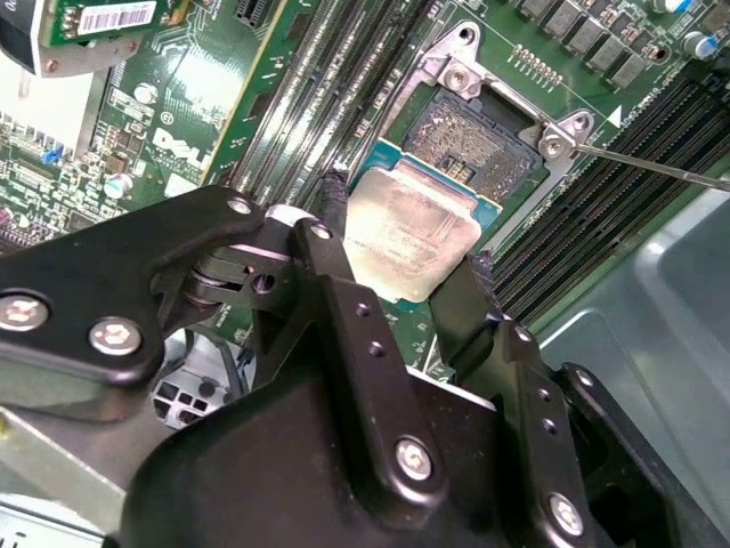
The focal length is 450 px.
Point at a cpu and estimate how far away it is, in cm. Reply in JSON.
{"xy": [413, 242], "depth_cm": 14.5}
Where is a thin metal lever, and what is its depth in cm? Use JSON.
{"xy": [657, 167], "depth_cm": 13.6}
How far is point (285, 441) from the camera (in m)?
0.063
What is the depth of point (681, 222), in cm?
19.1
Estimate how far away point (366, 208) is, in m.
0.139
